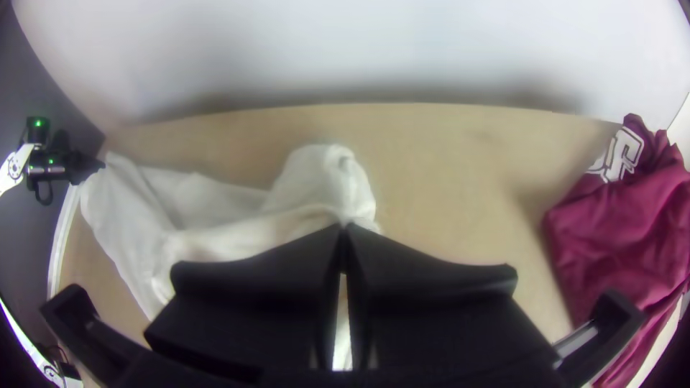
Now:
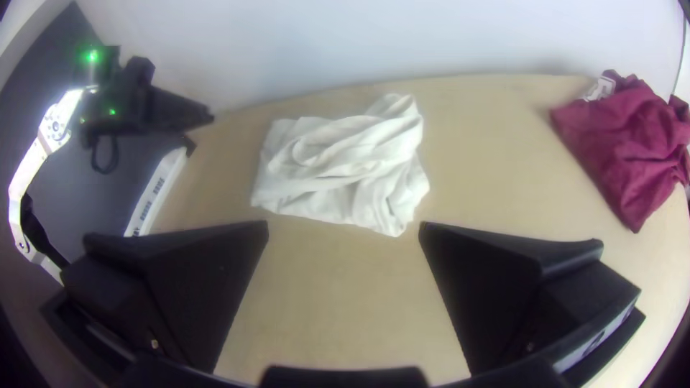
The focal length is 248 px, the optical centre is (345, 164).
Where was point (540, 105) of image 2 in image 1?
[526, 184]
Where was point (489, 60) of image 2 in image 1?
[437, 66]
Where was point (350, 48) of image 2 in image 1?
[227, 47]
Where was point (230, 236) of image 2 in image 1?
on the gripper
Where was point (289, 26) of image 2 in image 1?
[156, 22]
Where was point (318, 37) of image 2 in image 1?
[188, 34]
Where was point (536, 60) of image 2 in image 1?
[512, 72]
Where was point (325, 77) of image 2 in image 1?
[205, 86]
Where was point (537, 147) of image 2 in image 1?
hidden
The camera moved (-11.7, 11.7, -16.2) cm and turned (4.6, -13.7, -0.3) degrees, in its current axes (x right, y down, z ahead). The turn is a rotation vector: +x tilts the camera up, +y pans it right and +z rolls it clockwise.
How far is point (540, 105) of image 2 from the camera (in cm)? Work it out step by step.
Match in image 1: (526, 184)
Lens distortion: too large to triangulate
Depth by eye ≈ 27.9 cm
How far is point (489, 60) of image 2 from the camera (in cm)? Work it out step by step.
Match in image 1: (437, 66)
Lens distortion: too large to triangulate
Depth by eye ≈ 44.2 cm
